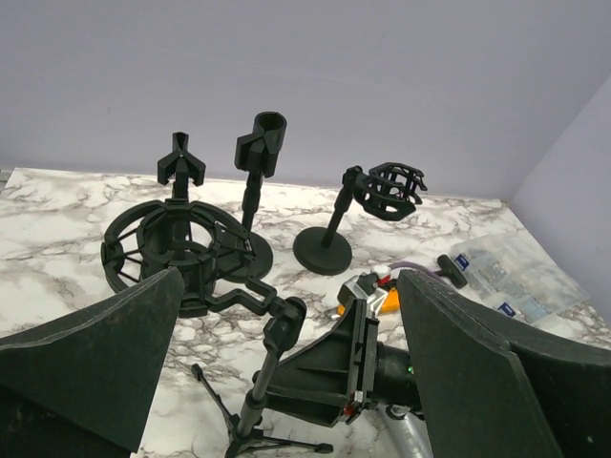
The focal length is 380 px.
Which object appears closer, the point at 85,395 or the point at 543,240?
the point at 85,395

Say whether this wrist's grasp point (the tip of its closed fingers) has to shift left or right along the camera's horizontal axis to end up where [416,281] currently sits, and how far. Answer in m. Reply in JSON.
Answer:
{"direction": "right", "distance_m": 0.044}

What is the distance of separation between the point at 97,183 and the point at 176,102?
0.679ft

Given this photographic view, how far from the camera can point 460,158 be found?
0.879 metres

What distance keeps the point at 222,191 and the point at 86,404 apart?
68.3 cm

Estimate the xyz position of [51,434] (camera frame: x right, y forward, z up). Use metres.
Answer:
(-0.051, 0.073, -0.040)

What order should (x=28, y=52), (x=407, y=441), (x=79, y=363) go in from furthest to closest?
(x=28, y=52), (x=407, y=441), (x=79, y=363)

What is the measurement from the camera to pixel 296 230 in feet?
2.346

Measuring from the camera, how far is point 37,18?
51.8cm

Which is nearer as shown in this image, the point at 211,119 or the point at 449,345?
the point at 449,345

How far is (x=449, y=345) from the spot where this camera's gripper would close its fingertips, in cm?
6.8

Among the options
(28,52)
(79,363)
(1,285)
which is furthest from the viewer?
(28,52)

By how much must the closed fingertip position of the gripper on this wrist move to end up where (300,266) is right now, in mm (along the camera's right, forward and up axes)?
(-7, 503, -39)

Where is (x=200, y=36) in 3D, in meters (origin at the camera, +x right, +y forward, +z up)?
(-0.169, 0.579, 0.307)

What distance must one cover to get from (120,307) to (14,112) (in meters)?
0.689

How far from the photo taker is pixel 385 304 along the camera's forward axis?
0.613 metres

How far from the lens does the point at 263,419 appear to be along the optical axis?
1.500 ft

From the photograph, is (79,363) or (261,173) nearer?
(79,363)

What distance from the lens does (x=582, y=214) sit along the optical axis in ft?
2.753

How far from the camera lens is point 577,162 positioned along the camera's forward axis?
2.808 feet

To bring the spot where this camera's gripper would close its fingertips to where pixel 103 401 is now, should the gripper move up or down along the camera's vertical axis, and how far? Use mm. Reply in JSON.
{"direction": "down", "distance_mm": 23}

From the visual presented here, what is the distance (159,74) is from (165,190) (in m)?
0.205

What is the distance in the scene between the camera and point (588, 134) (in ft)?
2.727

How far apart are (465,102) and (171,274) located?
31.06 inches

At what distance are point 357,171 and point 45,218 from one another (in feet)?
1.634

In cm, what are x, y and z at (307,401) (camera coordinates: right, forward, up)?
(0.0, 31.0, -14.0)

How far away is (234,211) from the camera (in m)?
0.712
